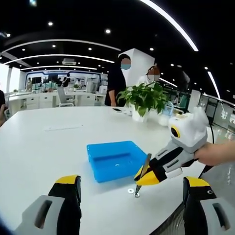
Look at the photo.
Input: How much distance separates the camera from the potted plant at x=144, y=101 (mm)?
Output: Approx. 703 millimetres
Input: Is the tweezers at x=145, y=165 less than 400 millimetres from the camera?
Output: Yep
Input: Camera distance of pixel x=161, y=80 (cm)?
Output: Approx. 446.8 centimetres
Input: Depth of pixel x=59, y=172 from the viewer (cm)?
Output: Approx. 23.8 centimetres
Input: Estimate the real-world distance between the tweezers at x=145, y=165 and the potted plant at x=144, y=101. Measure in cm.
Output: Approx. 57.5 centimetres
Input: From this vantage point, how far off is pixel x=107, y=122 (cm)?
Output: Approx. 70.9 centimetres
